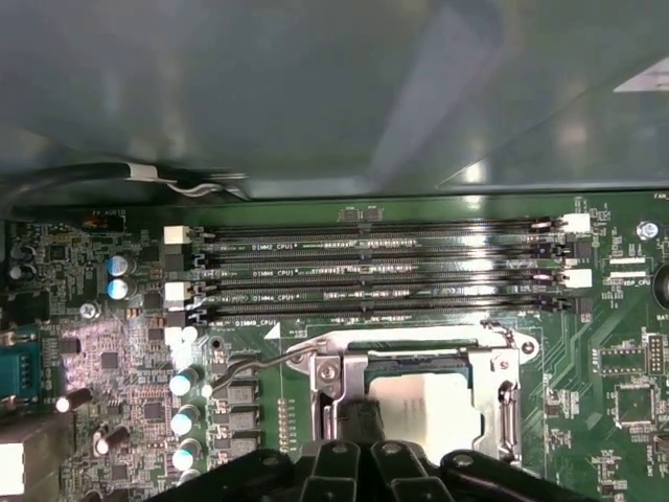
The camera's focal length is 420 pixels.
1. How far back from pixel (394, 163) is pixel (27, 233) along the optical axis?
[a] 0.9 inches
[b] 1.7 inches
b
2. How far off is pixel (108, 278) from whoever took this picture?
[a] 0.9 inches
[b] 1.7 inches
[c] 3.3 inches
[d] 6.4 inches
d
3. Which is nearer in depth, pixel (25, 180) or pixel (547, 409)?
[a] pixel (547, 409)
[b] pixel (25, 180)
b
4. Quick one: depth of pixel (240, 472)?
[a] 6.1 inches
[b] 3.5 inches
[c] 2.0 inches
b
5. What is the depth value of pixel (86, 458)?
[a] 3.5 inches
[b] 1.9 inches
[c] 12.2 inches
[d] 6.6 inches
d
